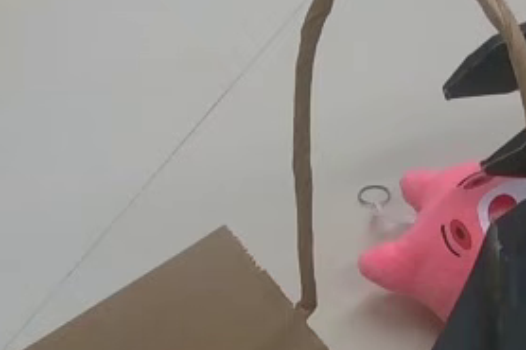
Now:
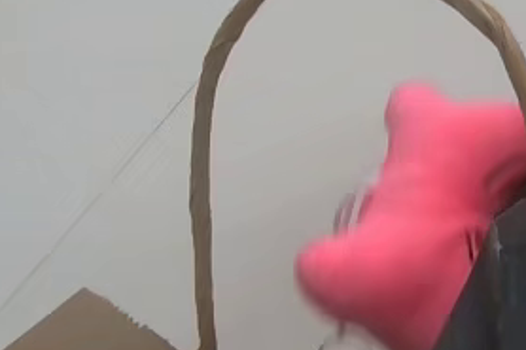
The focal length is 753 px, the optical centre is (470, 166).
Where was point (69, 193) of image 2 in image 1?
[111, 188]
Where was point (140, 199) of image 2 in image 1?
[178, 194]
